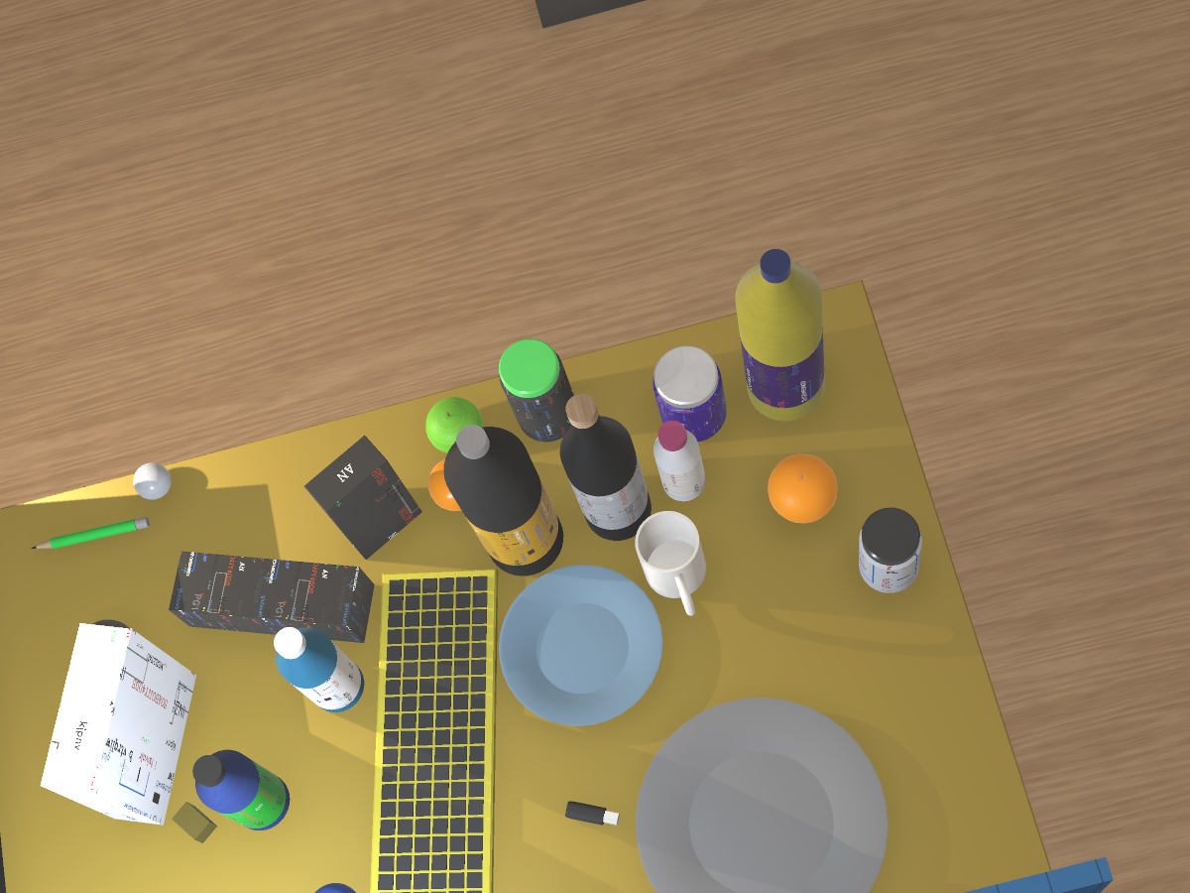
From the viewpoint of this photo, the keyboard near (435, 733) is 2.0 m away.
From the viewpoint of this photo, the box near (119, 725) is 1.8 m away.
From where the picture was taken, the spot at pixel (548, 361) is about 2.0 m away.
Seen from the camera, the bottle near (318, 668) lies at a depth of 1.9 m.
